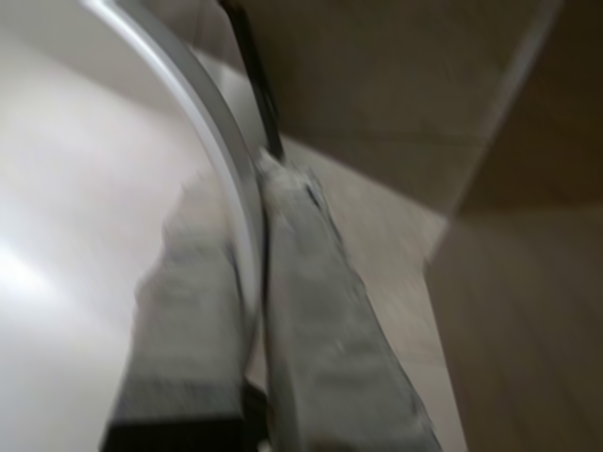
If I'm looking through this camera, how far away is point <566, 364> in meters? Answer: Approximately 0.404 m.
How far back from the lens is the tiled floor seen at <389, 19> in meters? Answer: Approximately 0.811 m.
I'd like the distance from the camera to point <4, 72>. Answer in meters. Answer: Approximately 0.135 m.
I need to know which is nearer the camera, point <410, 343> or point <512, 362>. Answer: Point <512, 362>.
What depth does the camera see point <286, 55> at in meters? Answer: Approximately 0.831 m.
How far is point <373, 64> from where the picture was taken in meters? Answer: Approximately 0.827 m.
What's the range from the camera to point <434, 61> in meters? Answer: Approximately 0.821 m.
